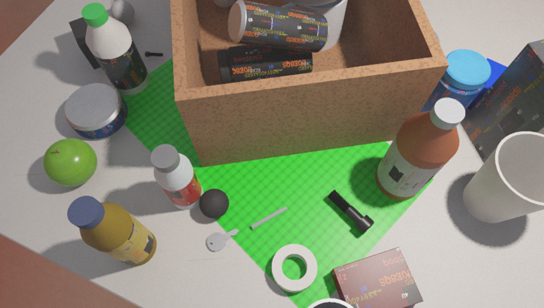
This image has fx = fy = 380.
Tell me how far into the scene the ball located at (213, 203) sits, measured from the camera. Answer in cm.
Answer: 48.5
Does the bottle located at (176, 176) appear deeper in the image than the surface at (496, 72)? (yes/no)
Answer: no
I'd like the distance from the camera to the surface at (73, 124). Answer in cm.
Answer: 54.4
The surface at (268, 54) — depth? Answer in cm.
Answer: 56.3
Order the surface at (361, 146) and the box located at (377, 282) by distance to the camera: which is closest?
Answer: box located at (377, 282)
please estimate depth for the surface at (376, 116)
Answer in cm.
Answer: 49.2
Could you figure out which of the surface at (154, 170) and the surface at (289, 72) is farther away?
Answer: surface at (289, 72)
